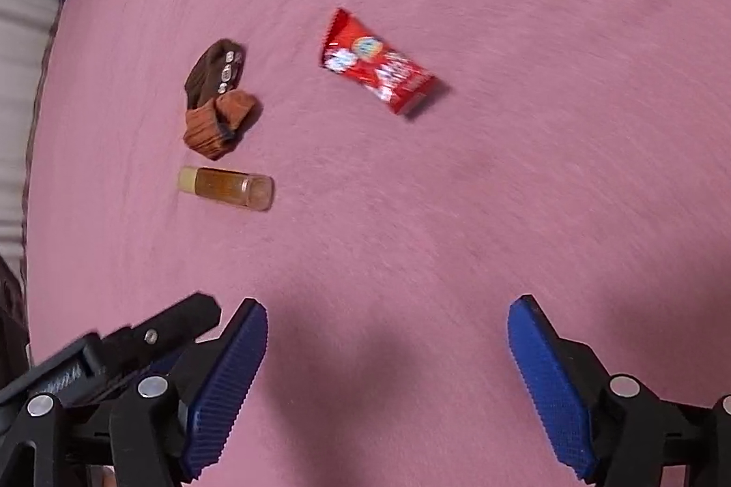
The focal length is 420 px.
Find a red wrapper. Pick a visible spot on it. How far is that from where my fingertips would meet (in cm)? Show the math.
Where the fingertips would meet: pixel (390, 311), depth ≈ 12.9 cm
Red wrapper: pixel (376, 62), depth ≈ 27.5 cm
Ahead = object depth − fingertip depth = 27.5 − 12.9 = 14.6 cm
Right of the fingertips ≈ -0.8 cm
Down from the fingertips ≈ -12.7 cm
Straight-line distance = √(ahead² + right² + down²) = √(14.6² + (-0.8)² + (-12.7)²) = 19.4 cm
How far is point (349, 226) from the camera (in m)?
0.305
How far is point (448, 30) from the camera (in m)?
0.275
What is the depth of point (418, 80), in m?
0.262
